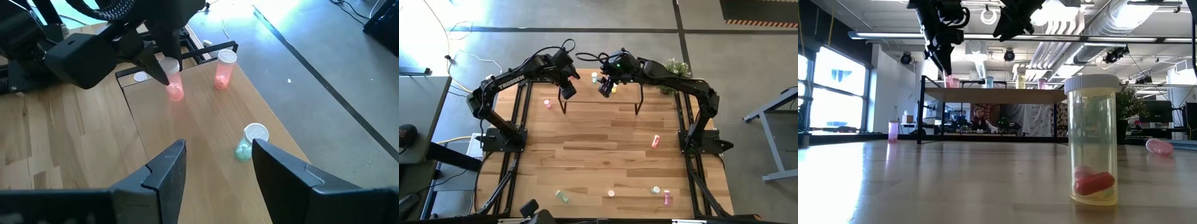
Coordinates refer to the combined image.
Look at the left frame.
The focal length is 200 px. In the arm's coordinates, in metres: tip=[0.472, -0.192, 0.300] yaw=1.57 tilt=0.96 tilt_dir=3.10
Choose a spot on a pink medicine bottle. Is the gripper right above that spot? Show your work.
Pink medicine bottle: at (173, 86)
Where the gripper would land: (203, 202)
Gap right in the image ≈ -0.046 m
Gap up in the image ≈ 0.143 m
Image right, in the arm's axes = (cos(yaw), sin(yaw)) = (cos(1.57), sin(1.57)) = (0.001, 1.000)
Image up, in the arm's axes = (-sin(yaw), cos(yaw)) = (-1.000, 0.001)
Move = gap right × image right + gap up × image up = -0.046 × (0.001, 1.000) + 0.143 × (-1.000, 0.001) = (-0.143, -0.046) m
New position = tip + move = (0.472, -0.192) + (-0.143, -0.046) = (0.329, -0.238) m
Length of the move = √((-0.143)² + (-0.046)²) = 0.150 m
Lined up (within 0.02 m)? 0.150 ≥ 0.02, so no
